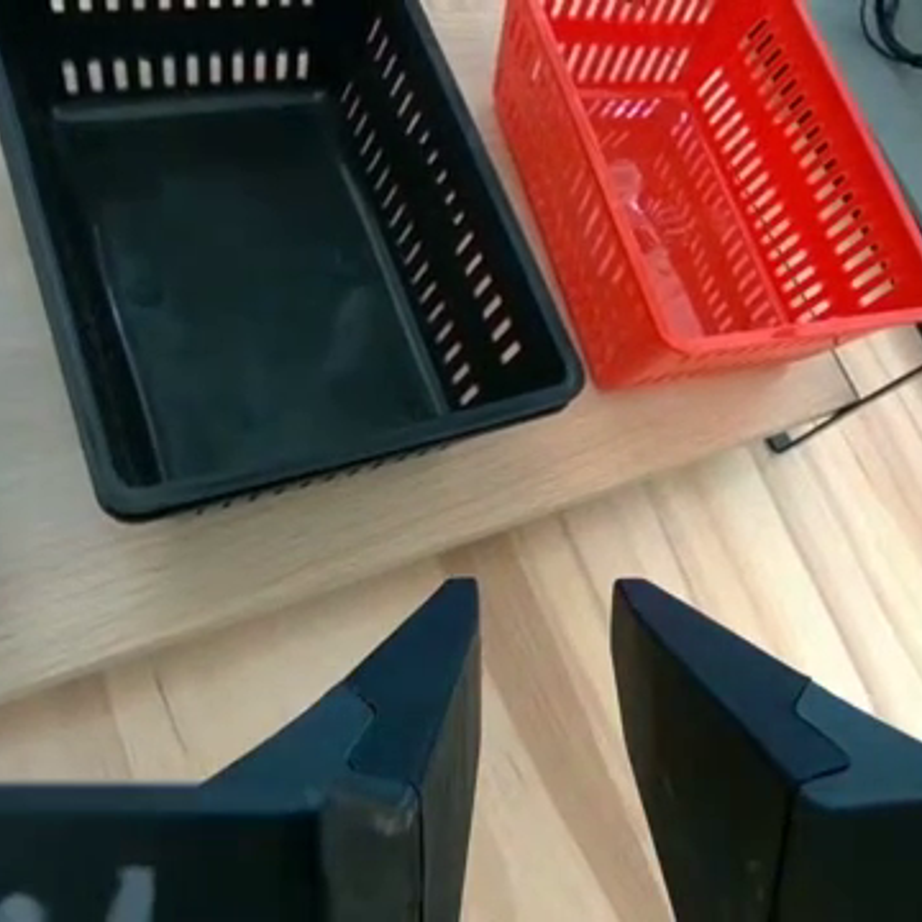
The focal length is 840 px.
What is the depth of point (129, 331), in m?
0.237
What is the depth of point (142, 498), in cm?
16.6
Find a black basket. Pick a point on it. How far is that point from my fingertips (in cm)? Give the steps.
Where the fingertips would meet: at (559, 606), depth ≈ 10.9 cm
Black basket: at (306, 316), depth ≈ 25.4 cm
Ahead = object depth - fingertip depth = 25.4 - 10.9 = 14.5 cm
Right of the fingertips ≈ -6.3 cm
Down from the fingertips ≈ -6.4 cm
Total distance = √(ahead² + right² + down²) = √(14.5² + (-6.3)² + (-6.4)²) = 17.1 cm
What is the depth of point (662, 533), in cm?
32.0
